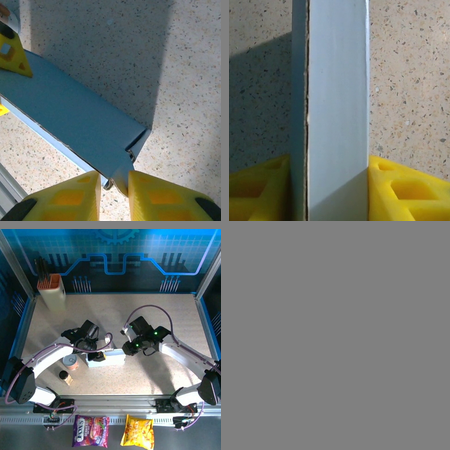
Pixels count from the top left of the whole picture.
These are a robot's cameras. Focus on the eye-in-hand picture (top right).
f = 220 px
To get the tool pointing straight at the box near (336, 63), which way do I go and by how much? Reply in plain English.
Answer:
Move the gripper 0.2 centimeters to the right and 4.6 centimeters up.
